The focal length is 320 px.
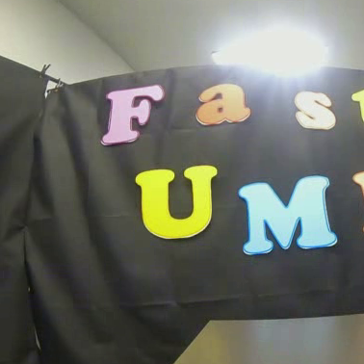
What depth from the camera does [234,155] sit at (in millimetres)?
1266

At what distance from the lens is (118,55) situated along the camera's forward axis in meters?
2.714

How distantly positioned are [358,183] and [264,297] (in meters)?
0.626

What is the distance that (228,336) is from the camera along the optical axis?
485 millimetres

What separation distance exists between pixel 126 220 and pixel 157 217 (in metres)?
0.126

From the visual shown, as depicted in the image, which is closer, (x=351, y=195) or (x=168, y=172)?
(x=351, y=195)

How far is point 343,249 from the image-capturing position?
101.0 cm

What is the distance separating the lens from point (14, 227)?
1132 millimetres

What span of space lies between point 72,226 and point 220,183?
621mm

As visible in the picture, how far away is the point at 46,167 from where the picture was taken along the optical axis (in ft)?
4.226

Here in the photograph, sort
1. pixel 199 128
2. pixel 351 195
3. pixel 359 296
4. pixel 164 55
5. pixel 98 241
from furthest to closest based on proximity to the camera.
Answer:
pixel 164 55
pixel 199 128
pixel 98 241
pixel 351 195
pixel 359 296

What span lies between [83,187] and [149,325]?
0.678 meters

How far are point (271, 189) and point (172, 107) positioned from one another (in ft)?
2.000

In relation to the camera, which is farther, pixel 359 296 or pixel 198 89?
pixel 198 89

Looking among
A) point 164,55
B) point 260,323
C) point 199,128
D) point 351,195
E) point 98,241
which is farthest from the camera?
point 164,55

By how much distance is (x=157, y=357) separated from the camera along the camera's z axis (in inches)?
40.56

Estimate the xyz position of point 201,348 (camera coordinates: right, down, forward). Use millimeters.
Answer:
(17, 298, 439)

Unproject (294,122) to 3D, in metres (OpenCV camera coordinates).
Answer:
(0.445, -0.299, 1.249)

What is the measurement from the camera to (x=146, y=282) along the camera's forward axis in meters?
1.145

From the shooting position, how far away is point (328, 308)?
0.953 meters

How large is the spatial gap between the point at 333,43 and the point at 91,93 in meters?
2.300

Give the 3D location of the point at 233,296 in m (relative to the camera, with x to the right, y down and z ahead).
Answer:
(0.177, 0.478, 1.076)

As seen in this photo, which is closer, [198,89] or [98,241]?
[98,241]
